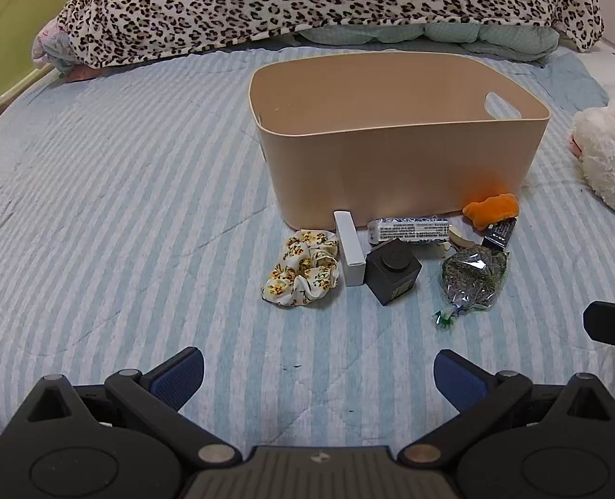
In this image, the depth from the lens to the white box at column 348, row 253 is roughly 27.4 centimeters.
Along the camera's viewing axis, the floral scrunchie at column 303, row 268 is 28.4 centimeters out.
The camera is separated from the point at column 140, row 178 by 40.5 centimeters.
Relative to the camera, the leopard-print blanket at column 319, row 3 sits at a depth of 62.4 centimeters.
